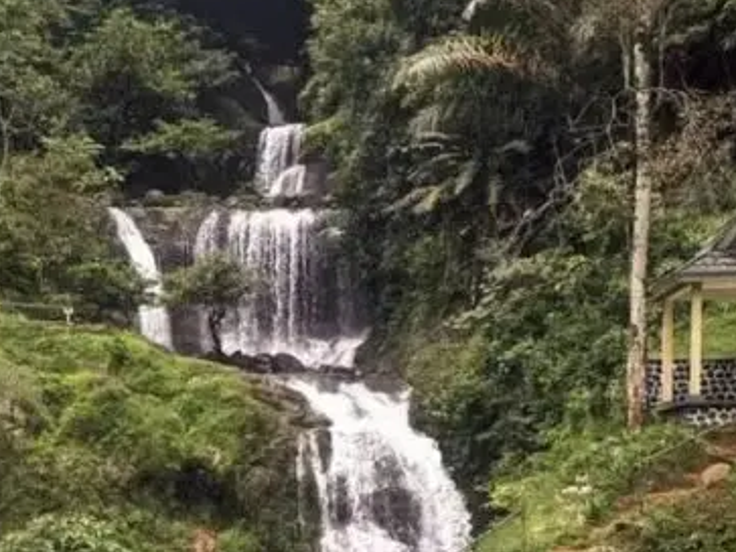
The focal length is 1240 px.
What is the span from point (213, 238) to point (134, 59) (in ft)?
22.1

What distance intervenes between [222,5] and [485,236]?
2238 cm

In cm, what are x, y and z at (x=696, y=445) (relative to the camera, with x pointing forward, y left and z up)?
(1320, -338, -176)

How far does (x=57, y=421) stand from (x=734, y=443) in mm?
9339

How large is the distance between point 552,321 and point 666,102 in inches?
185

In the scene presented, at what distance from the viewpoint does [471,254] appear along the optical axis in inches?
935

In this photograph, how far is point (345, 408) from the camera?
20737mm

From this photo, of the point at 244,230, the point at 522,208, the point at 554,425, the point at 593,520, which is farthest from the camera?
the point at 244,230

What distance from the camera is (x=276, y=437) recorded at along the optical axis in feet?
60.3

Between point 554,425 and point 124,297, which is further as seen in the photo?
point 124,297

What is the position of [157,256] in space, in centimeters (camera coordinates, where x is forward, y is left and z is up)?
(2858, 489, 45)

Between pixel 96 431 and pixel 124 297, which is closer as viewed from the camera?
pixel 96 431

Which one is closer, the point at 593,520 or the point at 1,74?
the point at 593,520

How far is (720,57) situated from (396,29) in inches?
300

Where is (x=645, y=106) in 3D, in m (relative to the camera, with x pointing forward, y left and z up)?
(14.97, -3.20, 1.96)

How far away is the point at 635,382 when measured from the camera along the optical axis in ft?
47.5

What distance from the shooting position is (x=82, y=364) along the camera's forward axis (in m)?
19.0

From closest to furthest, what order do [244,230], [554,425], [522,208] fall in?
[554,425]
[522,208]
[244,230]

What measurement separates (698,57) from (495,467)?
8207 mm

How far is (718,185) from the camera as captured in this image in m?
19.1

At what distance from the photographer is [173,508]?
1730 centimetres

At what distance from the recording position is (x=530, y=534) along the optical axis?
1269cm

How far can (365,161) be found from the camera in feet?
87.1
